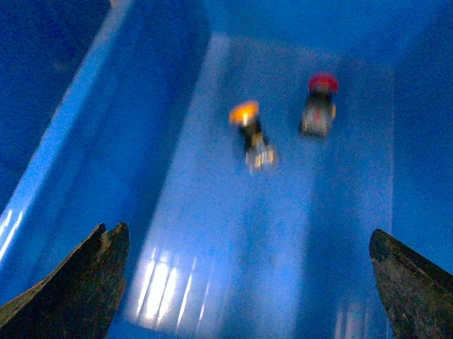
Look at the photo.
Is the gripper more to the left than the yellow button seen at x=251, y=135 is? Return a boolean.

True

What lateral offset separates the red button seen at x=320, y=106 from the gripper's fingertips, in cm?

Right by 11.0 cm

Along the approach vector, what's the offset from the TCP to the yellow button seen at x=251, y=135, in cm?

24.7 cm

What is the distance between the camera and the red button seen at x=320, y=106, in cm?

35.7 cm

